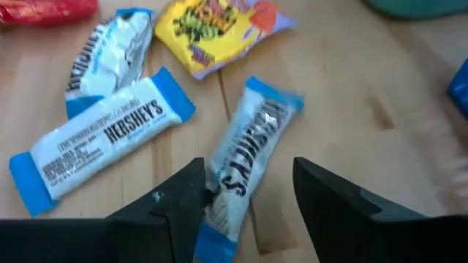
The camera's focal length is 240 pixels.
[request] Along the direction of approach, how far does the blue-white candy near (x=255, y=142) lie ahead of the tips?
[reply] 0.7 centimeters
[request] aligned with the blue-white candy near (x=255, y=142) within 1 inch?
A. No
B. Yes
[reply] B.
